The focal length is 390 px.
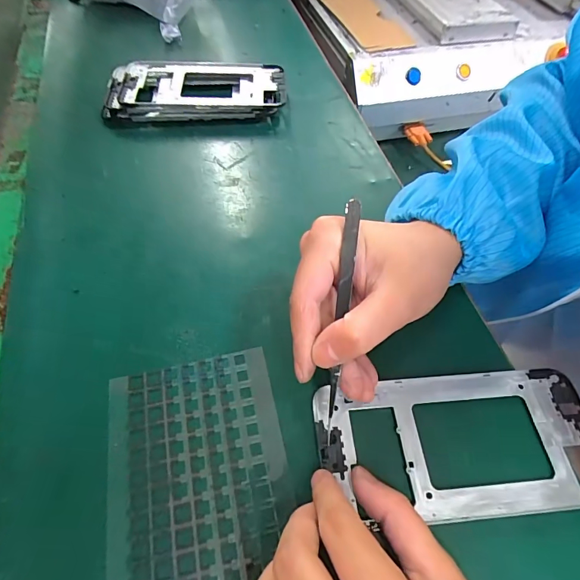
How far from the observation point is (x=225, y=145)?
0.365 meters

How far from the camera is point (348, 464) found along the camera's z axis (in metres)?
0.209

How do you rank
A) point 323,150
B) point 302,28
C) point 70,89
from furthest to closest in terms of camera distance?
point 302,28 > point 70,89 > point 323,150

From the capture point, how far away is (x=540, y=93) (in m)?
0.307

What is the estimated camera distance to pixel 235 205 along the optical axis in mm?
323

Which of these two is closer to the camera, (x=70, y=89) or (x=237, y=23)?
(x=70, y=89)

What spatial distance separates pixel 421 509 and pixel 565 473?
0.276 feet

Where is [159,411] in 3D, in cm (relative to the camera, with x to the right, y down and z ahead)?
(-7.6, 7.1, 22.6)

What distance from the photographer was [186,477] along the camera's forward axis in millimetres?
208

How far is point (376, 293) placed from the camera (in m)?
0.198

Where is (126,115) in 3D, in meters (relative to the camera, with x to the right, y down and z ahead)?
(-0.156, -0.166, 0.367)

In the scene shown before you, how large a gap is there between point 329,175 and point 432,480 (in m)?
0.250

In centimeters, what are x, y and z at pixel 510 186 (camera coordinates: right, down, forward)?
(15.0, -7.1, 26.2)

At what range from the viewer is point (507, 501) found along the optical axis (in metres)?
0.202

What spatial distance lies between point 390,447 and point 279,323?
0.330ft

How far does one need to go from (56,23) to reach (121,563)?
1.954 ft

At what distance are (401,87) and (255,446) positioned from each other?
20.04 inches

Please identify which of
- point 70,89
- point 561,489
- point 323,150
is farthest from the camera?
point 70,89

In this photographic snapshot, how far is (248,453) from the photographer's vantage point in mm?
215

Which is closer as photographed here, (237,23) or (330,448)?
(330,448)

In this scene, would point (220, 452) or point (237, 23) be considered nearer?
point (220, 452)

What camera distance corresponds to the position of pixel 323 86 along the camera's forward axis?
42.0cm

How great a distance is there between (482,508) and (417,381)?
2.80 inches
